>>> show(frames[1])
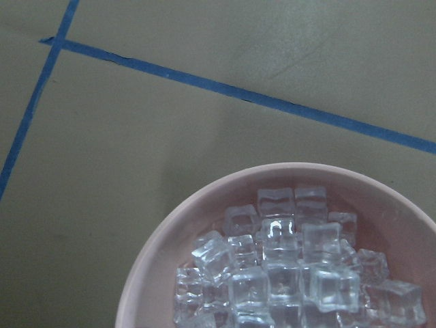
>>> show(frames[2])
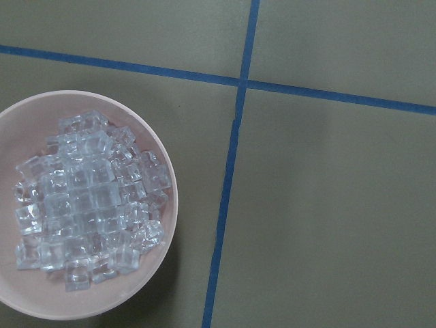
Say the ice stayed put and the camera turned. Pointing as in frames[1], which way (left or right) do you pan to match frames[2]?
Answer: right
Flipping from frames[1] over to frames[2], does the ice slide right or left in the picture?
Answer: left
